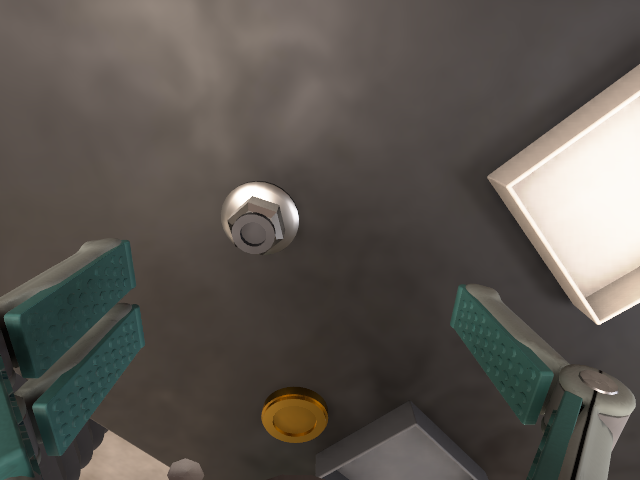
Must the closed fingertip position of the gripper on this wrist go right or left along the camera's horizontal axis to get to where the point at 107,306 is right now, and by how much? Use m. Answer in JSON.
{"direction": "left", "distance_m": 0.059}

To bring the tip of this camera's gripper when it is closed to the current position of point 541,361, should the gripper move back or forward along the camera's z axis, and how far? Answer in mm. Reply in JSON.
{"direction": "back", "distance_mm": 40}

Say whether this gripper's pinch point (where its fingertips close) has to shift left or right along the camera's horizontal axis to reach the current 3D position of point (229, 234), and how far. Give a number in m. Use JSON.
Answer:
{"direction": "left", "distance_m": 0.053}

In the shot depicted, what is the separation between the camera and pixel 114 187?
0.22m

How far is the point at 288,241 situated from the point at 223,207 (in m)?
0.05

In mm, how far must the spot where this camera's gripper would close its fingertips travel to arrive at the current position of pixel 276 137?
117

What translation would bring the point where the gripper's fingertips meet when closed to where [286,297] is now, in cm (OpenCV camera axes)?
(-1.7, 2.0, 12.5)

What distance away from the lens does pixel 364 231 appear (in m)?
0.23

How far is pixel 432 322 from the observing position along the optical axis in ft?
0.87

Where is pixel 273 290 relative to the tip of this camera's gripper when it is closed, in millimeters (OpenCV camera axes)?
(-27, 15, 122)

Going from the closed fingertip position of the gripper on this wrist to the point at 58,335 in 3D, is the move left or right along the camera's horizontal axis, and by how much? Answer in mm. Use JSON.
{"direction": "left", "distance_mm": 59}

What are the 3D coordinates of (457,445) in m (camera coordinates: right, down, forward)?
(0.129, 0.193, 0.320)

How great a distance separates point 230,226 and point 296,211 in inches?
1.72

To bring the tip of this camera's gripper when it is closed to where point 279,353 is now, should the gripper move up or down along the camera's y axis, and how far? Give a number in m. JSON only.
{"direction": "down", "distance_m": 0.070}

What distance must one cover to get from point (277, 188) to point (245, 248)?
4.4 cm

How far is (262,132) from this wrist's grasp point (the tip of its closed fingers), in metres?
0.12

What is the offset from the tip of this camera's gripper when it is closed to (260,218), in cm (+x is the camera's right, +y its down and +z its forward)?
(-2.7, -3.5, 7.0)

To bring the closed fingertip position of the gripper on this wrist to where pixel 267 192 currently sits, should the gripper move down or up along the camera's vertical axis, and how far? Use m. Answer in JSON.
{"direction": "up", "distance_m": 0.053}

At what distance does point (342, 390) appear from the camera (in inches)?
11.56

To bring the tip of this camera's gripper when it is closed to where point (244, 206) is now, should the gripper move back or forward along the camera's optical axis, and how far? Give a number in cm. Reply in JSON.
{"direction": "forward", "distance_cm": 7.5}
